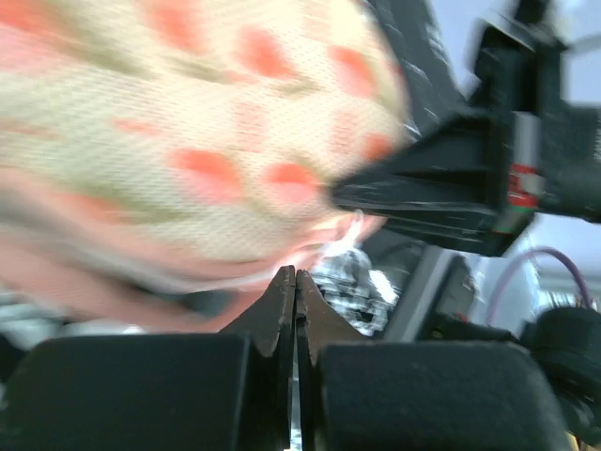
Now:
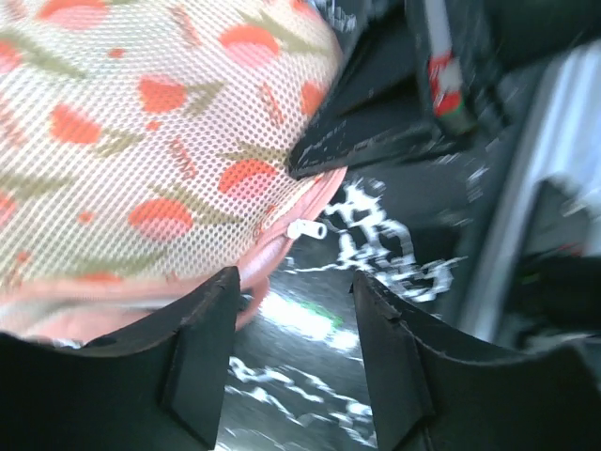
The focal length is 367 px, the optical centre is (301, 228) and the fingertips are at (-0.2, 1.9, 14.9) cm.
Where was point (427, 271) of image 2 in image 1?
[370, 305]
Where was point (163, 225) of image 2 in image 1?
[195, 183]
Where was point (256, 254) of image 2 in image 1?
[288, 254]
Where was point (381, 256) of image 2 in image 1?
[348, 282]
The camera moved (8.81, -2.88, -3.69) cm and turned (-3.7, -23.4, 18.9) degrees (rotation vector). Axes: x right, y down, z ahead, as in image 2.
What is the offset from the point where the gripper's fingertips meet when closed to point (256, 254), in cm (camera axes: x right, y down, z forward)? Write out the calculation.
Same point in image 1: (288, 254)
Lens distortion: small
Corrected for the turn = (288, 254) rotated by (3.7, 23.4, -18.9) degrees = (448, 208)
Parallax in x = 448 - 256 = 192 px
Pixels from centre = 448 - 301 = 147 px
Depth = (focal length * move right - pixels from centre * move ahead) / parallax = (367 * 8.81 - 147 * (-3.69)) / 192 = (3233.27 - (-542.43)) / 192 = 3775.7 / 192 = 19.7 cm
Right of the camera = (x - centre x) * depth / focal length = (256 - 301) * 19.7 / 367 = -2.4 cm
Down from the camera = (y - centre y) * depth / focal length = (254 - 228) * 19.7 / 367 = 1.4 cm
Offset = (right, down, depth) - fingertips = (-2.4, 1.4, 19.7) - (-0.2, 1.9, 14.9) = (-2.2, -0.5, 4.8) cm
Is that point where the fingertips would close? no
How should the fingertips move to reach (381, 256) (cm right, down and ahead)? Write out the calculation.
Same point in image 1: (348, 282)
Lens distortion: small
Corrected for the turn = (348, 282) rotated by (3.7, 23.4, -18.9) degrees = (529, 217)
Parallax in x = 529 - 381 = 148 px
Pixels from centre = 529 - 301 = 228 px
Depth = (focal length * move right - pixels from centre * move ahead) / parallax = (367 * 8.81 - 228 * (-3.69)) / 148 = (3233.27 - (-841.32)) / 148 = 4074.59 / 148 = 27.5 cm
Right of the camera = (x - centre x) * depth / focal length = (381 - 301) * 27.5 / 367 = 6.0 cm
Down from the camera = (y - centre y) * depth / focal length = (256 - 228) * 27.5 / 367 = 2.1 cm
Offset = (right, down, depth) - fingertips = (6.0, 2.1, 27.5) - (-0.2, 1.9, 14.9) = (6.2, 0.2, 12.6) cm
Is that point where the fingertips would close? no
